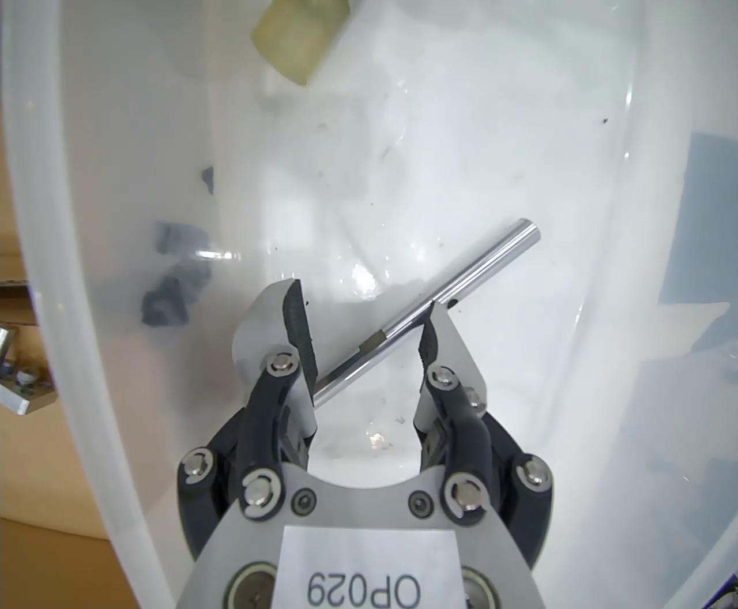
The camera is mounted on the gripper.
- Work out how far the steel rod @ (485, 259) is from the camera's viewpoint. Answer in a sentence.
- The z-distance from the camera to the steel rod @ (485, 259) is 13.8 centimetres.
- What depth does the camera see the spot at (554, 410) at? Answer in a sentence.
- From where the picture was taken, the spot at (554, 410) is about 16.9 centimetres away.
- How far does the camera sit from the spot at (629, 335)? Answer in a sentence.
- The camera's distance to the spot at (629, 335) comes out to 15.6 centimetres.
